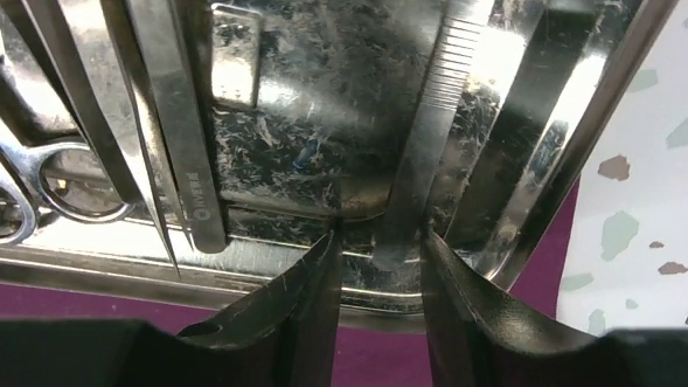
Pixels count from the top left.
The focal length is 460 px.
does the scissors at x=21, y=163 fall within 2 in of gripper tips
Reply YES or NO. NO.
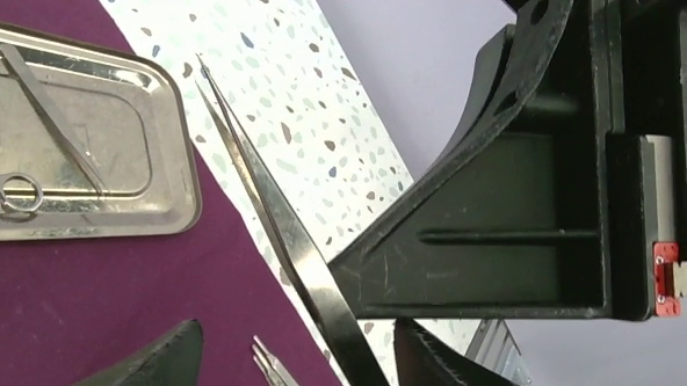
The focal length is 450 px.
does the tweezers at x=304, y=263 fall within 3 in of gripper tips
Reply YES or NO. YES.
